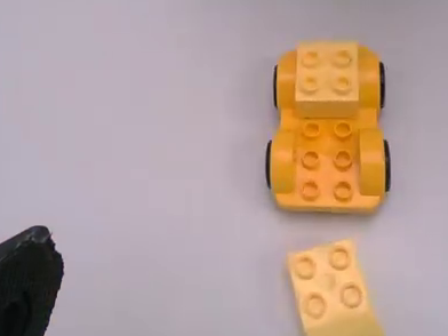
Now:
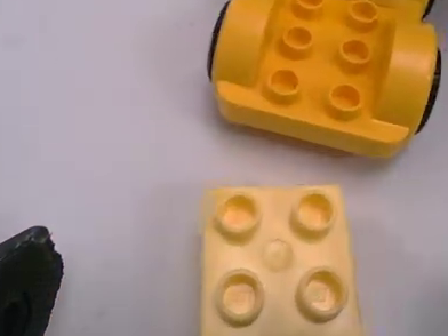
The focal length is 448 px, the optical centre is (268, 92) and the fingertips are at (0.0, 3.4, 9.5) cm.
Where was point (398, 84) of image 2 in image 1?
[367, 172]
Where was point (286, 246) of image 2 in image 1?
[330, 276]
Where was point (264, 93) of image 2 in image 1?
[300, 195]
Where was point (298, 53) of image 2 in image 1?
[312, 167]
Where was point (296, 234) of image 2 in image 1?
[334, 269]
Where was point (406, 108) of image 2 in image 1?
[374, 185]
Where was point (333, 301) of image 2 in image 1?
[357, 297]
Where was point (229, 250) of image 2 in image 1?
[304, 284]
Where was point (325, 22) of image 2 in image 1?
[322, 140]
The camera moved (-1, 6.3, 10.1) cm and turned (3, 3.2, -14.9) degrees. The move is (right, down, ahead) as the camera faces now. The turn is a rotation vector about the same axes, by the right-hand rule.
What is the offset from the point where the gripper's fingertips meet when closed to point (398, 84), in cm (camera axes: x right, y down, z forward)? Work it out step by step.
Same point in image 1: (367, 172)
Lens distortion: small
With the camera's turn undone = (367, 172) rotated by (-3, -3.2, 14.9) degrees = (315, 215)
Shift in y = 215 − 84 = 131 px
Pixels from centre = 215 − 92 = 123 px
Depth = (focal length × move down − pixels from centre × move ahead) / shift = (448 × 6.3 − 123 × 10.1) / 131 = (2822.4 − 1242.3) / 131 = 1580.1 / 131 = 12.1 cm
Right of the camera = (x − centre x) × depth / focal length = (398 − 268) × 12.1 / 448 = 3.5 cm
Down from the camera = (y − centre y) × depth / focal length = (84 − 92) × 12.1 / 448 = -0.2 cm
From the fingertips = (right, down, depth) − fingertips = (3.5, -0.2, 12.1) − (0.0, 3.4, 9.5) = (3.5, -3.6, 2.6) cm
Between the fingers? no
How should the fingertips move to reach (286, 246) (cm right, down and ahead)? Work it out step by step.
Same point in image 1: (330, 276)
Lens distortion: small
With the camera's turn undone = (330, 276) rotated by (-3, -3.2, 14.9) degrees = (253, 310)
Shift in y = 310 − 246 = 64 px
Pixels from centre = 310 − 92 = 218 px
Depth = (focal length × move down − pixels from centre × move ahead) / shift = (448 × 6.3 − 218 × 10.1) / 64 = (2822.4 − 2201.8) / 64 = 620.6 / 64 = 9.7 cm
Right of the camera = (x − centre x) × depth / focal length = (286 − 268) × 9.7 / 448 = 0.4 cm
Down from the camera = (y − centre y) × depth / focal length = (246 − 92) × 9.7 / 448 = 3.3 cm
From the fingertips = (right, down, depth) − fingertips = (0.4, 3.3, 9.7) − (0.0, 3.4, 9.5) = (0.4, -0.1, 0.2) cm
Between the fingers? yes
